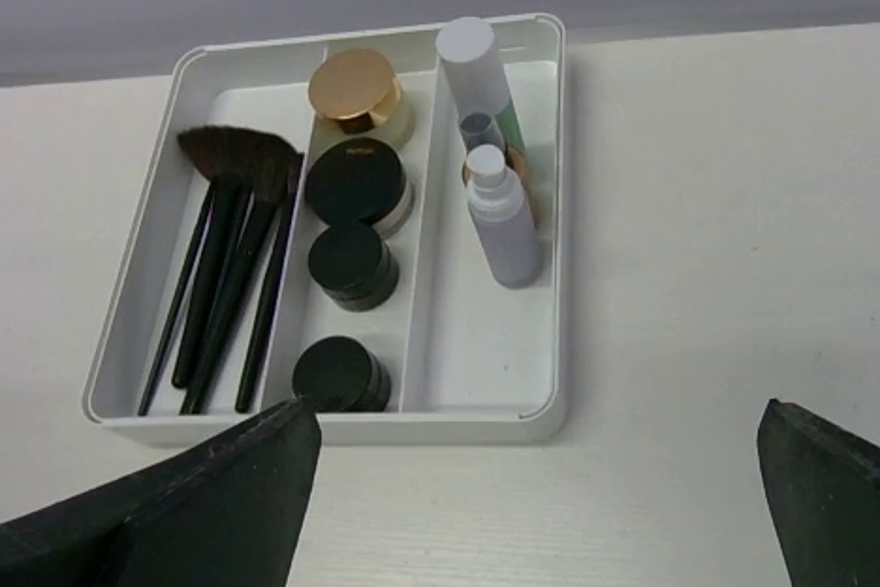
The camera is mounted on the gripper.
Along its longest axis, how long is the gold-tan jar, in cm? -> 7.1
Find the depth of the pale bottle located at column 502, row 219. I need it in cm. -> 37.0
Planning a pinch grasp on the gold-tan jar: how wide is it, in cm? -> 4.8
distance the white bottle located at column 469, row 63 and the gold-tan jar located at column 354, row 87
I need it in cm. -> 13.0
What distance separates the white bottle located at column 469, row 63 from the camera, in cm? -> 36.2
